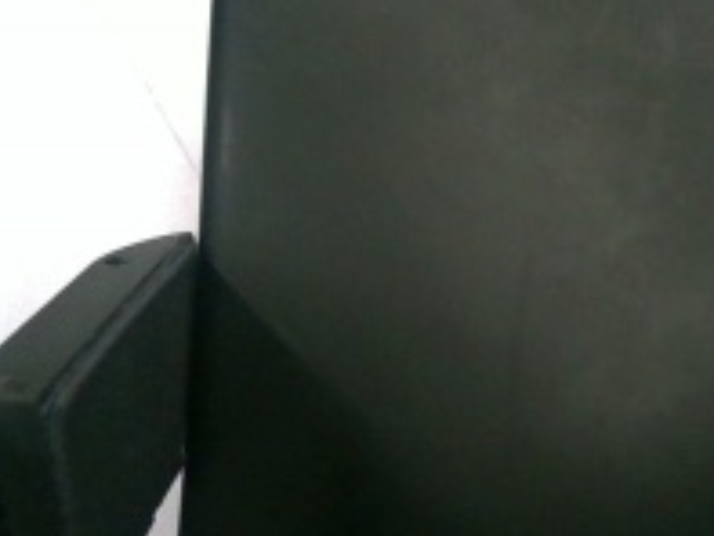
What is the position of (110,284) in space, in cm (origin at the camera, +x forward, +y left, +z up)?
(7.7, 2.3, -0.1)

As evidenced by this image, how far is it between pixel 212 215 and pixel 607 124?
0.043 meters

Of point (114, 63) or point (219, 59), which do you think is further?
point (114, 63)

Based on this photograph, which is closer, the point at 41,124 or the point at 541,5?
the point at 541,5

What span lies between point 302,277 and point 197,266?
1.2 cm

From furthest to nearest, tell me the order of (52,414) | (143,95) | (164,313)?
(143,95) → (164,313) → (52,414)

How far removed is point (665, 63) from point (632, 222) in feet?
0.058

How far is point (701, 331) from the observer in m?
0.078

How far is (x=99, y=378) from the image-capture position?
64mm

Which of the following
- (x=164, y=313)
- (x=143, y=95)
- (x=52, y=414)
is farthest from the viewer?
(x=143, y=95)

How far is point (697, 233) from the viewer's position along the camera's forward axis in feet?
0.258

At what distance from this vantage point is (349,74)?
8.4 centimetres

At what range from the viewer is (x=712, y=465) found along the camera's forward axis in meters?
0.076

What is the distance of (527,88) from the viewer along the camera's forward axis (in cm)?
8.2

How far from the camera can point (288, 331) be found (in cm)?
8.3

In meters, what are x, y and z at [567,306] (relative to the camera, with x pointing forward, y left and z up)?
(0.079, -0.022, -0.004)

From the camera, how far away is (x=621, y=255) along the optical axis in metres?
0.079

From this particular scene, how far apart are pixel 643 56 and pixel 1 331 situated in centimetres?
16.4

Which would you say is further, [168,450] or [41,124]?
[41,124]

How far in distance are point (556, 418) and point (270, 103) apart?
4.4cm

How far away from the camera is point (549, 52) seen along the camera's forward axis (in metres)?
0.082

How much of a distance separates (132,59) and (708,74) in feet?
0.560

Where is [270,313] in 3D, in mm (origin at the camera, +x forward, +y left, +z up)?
(83, 9, -5)
